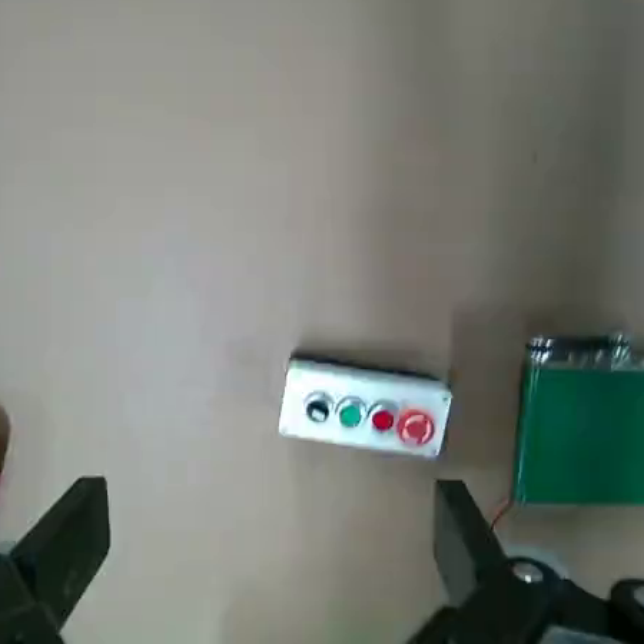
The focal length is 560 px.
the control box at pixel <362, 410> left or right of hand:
Right
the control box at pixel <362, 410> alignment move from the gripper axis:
Right: 6.1 centimeters and down: 10.3 centimeters
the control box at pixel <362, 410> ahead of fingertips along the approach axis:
39.8 centimeters
